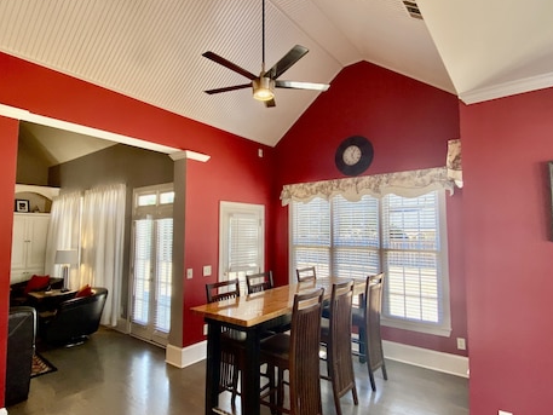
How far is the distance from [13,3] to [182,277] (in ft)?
9.58

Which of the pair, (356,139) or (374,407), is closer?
(374,407)

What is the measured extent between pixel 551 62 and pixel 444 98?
2.02 metres

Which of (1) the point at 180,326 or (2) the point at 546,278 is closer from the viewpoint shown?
(2) the point at 546,278

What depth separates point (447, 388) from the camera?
321cm

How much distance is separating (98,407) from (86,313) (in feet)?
5.94

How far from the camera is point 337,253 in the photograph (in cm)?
463

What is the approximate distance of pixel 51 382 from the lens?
3.34 metres

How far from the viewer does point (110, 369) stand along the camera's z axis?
3710 mm

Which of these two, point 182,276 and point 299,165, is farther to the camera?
point 299,165

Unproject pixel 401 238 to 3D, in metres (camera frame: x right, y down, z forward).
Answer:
(1.58, 0.40, 4.08)

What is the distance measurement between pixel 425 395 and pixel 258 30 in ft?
13.6

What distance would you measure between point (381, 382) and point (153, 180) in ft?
13.5

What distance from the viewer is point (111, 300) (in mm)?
5274

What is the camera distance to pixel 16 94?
9.03ft

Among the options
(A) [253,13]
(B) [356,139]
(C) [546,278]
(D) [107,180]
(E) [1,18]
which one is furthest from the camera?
(D) [107,180]

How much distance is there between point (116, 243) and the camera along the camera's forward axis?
5.34 metres

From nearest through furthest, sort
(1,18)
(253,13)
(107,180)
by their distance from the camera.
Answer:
(1,18)
(253,13)
(107,180)

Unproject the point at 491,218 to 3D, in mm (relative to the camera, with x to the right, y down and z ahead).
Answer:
(1481, 78, 2212)

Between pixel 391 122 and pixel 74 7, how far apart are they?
355cm

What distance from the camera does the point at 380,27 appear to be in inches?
123

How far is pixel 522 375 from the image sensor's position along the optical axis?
2063mm

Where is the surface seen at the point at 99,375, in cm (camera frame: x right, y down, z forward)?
(-194, 186, 354)
